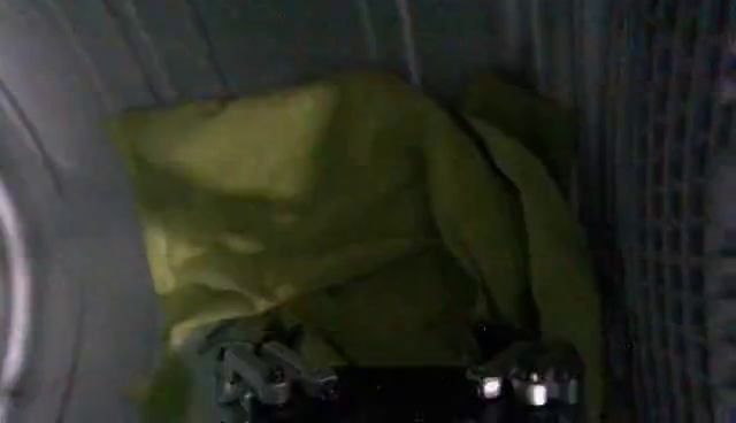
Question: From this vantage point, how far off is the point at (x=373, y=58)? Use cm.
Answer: 18.1 centimeters

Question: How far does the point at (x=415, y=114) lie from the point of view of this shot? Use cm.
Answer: 17.4 centimeters

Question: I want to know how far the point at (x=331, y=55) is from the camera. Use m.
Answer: 0.183 meters

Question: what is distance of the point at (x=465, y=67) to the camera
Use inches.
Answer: 6.9 inches

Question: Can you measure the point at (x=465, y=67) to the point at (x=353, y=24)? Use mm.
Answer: 56 millimeters

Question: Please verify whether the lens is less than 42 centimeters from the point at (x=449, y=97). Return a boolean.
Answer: True

